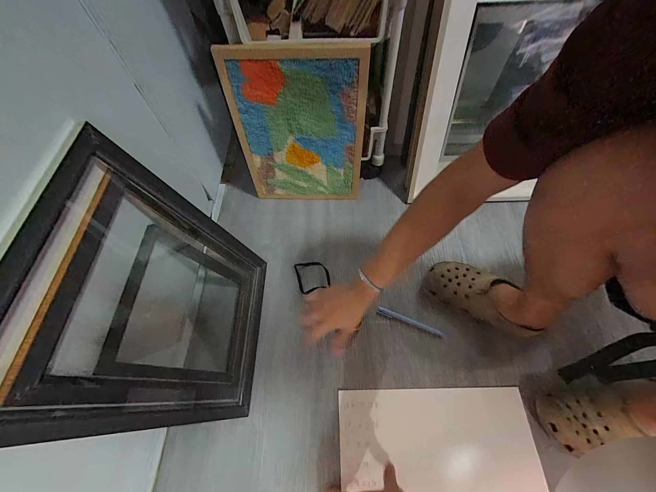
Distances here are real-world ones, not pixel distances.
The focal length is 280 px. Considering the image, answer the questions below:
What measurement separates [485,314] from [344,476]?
40.5 centimetres

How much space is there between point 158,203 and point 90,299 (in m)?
0.159

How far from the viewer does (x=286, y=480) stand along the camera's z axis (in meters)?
0.494

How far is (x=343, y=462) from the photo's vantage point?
494 mm

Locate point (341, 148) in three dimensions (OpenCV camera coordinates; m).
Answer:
(0.032, -0.225, 0.637)

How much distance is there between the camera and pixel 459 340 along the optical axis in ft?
1.903

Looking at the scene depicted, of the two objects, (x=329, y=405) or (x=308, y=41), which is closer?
(x=308, y=41)

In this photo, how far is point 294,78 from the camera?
51.0 centimetres

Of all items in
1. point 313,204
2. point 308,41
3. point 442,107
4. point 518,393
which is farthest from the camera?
point 313,204

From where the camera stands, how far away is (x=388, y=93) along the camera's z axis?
0.620 metres

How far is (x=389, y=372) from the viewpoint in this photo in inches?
22.28

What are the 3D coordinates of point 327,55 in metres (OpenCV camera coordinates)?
(0.000, -0.336, 0.486)

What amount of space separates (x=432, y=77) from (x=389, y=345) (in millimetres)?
566

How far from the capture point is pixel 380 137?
697mm

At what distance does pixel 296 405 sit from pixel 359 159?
1.837ft

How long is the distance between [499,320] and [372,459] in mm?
367

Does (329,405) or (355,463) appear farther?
(329,405)

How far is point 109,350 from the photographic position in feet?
1.201

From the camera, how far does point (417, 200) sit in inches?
16.97

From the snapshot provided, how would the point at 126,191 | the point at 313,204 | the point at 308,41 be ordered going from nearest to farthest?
the point at 126,191, the point at 308,41, the point at 313,204

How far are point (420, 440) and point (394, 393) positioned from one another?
0.280ft

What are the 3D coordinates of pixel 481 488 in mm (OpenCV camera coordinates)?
(261, 413, 470)

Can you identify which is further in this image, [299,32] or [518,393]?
[518,393]
